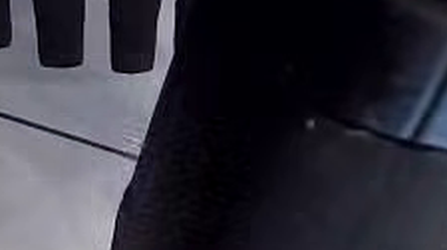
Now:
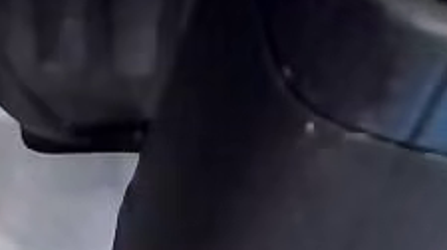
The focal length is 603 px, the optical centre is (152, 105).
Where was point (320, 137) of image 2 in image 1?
on the gripper
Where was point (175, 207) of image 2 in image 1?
on the gripper
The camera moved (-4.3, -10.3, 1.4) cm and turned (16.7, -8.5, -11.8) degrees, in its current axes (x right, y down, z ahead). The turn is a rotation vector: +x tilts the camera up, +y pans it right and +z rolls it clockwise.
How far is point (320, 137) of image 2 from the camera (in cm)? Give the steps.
Match in image 1: it moves with the camera, so can't triangulate
Depth ≈ 4.8 cm
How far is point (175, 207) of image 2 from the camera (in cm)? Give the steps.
Match in image 1: it moves with the camera, so can't triangulate
Depth ≈ 6.2 cm
